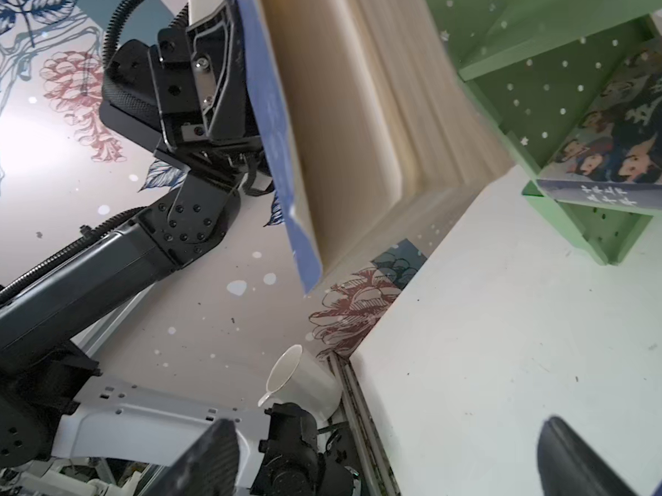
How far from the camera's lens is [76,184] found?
0.685 m

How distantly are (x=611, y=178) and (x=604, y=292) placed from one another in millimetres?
174

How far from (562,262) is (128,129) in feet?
1.590

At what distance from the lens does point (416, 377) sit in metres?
0.548

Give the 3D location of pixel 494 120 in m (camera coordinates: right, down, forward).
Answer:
(0.148, -0.108, 0.314)

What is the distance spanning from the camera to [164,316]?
75.2 centimetres

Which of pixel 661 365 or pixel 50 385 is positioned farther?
pixel 50 385

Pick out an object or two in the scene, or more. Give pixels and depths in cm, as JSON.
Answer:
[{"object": "white mug", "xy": [302, 384], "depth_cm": 63.2}]

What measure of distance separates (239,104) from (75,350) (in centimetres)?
34.7

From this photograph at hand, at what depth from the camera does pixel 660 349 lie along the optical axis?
0.979 feet

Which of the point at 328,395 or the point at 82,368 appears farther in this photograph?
the point at 328,395

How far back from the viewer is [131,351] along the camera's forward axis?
75.6 cm

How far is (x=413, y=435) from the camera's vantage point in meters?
0.490

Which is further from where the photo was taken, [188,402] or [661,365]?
[188,402]

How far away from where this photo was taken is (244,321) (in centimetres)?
77.5

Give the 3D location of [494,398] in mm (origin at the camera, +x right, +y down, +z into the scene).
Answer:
(188, 161, 416)

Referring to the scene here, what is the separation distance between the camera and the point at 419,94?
0.080 meters

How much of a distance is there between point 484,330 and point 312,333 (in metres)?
0.398
